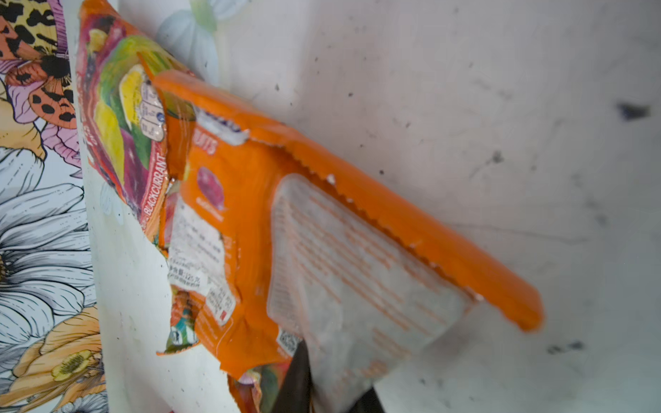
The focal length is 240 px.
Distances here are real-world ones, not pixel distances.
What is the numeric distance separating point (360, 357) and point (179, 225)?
100mm

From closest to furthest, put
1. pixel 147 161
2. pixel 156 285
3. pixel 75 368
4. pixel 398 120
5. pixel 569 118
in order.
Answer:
pixel 569 118
pixel 398 120
pixel 147 161
pixel 156 285
pixel 75 368

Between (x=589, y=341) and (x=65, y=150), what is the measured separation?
21.64 inches

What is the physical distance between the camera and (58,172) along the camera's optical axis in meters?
0.35

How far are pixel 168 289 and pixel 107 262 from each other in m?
0.21

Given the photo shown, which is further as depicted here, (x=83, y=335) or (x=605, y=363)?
(x=83, y=335)

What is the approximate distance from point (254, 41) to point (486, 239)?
126 millimetres

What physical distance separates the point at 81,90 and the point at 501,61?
0.713ft

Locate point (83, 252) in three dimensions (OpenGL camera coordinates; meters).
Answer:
(-0.437, -0.076, -0.408)

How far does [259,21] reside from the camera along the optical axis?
0.11 m

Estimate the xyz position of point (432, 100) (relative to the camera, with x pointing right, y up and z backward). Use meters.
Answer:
(0.032, 0.031, -0.077)

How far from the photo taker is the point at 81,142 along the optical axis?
31.4 cm

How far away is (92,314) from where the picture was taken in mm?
458

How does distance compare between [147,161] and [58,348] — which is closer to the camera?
[147,161]

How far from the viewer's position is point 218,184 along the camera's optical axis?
95mm

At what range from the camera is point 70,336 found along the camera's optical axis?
1.448ft

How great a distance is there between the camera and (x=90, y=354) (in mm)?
487

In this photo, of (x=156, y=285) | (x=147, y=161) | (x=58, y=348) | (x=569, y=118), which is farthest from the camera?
(x=58, y=348)

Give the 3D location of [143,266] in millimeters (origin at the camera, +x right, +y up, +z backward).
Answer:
(-201, -60, -250)

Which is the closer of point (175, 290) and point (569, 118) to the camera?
point (569, 118)

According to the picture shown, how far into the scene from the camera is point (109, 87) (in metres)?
0.13

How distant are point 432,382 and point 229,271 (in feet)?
0.30

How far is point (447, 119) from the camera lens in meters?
0.07
